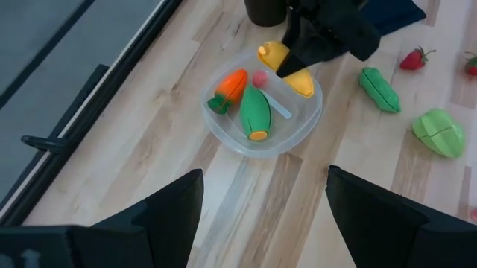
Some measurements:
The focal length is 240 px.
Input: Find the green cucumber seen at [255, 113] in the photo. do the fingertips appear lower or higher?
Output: Lower
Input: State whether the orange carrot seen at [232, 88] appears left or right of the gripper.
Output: left
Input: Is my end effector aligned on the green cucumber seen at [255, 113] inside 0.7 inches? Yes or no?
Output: No
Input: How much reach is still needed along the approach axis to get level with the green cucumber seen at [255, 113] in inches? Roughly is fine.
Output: 10
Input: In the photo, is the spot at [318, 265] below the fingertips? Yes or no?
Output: Yes
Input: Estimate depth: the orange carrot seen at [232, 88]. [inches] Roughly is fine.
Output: 15
